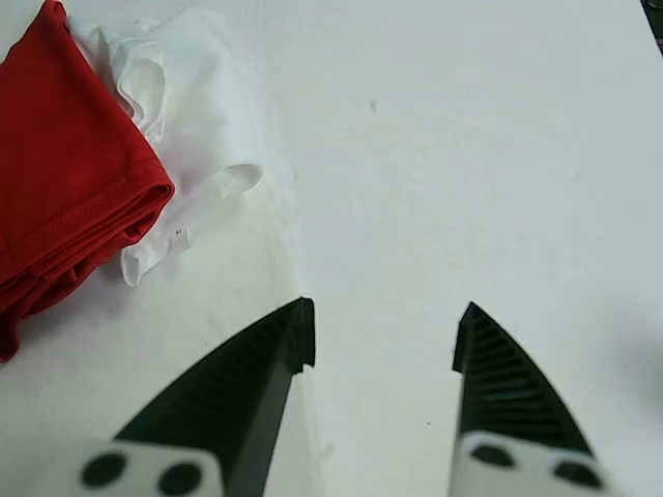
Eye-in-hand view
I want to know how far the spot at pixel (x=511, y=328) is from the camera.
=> 12.8 inches.
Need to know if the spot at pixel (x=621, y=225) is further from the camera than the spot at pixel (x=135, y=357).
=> Yes.
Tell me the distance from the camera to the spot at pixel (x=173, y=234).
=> 11.0 inches.
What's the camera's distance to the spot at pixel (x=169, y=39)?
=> 10.6 inches.
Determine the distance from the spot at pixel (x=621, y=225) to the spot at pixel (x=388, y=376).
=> 8.7 inches.
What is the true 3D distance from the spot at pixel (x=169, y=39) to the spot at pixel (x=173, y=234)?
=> 4.4 inches.
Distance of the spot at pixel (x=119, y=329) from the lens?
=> 10.7 inches.
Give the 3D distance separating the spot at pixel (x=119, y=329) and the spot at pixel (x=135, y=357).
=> 0.7 inches.
